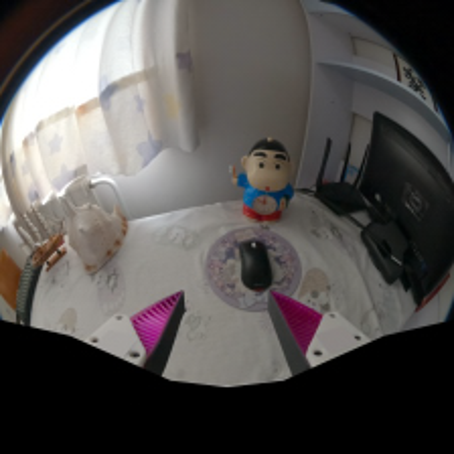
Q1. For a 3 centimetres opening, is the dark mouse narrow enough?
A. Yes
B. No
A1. B

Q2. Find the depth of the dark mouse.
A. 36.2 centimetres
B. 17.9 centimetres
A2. A

